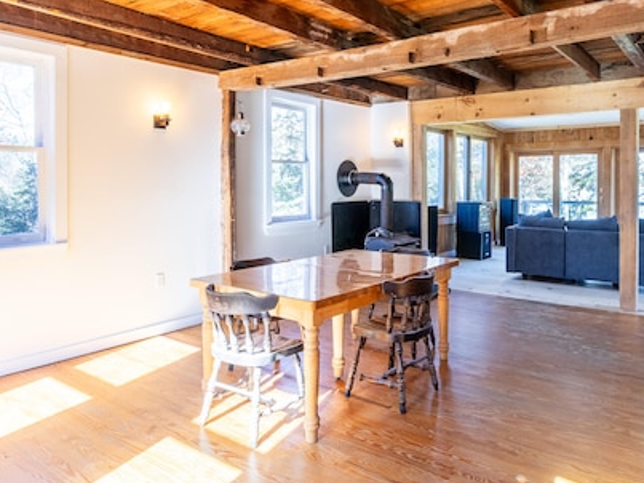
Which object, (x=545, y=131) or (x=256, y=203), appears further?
(x=545, y=131)

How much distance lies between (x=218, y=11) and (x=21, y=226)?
216cm

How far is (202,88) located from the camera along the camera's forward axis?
493 cm

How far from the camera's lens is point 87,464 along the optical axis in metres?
2.63

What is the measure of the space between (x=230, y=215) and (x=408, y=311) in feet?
8.03

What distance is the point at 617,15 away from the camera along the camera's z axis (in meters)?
2.78

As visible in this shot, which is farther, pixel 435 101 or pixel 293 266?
pixel 435 101

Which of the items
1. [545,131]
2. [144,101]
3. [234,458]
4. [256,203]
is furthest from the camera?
[545,131]

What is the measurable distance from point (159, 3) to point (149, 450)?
2810 mm

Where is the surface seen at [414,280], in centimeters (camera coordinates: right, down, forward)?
(55, 23, 302)

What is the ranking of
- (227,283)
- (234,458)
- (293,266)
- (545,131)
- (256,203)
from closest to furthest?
(234,458), (227,283), (293,266), (256,203), (545,131)

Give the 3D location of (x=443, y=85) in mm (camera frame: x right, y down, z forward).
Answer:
(1419, -1819, 5763)

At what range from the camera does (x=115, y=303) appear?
4.46 m

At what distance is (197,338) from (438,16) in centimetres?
336

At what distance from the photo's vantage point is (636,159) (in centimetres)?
519

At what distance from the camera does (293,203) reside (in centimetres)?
624

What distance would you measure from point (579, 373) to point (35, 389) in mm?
3744

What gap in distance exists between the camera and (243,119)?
5.26 metres

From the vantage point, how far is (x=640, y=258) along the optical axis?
237 inches

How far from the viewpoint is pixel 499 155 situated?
1088 cm

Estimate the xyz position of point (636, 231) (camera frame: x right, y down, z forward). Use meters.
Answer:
(3.32, -0.11, 5.19)

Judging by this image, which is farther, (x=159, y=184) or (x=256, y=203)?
(x=256, y=203)

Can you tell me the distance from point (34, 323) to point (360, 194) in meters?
4.37
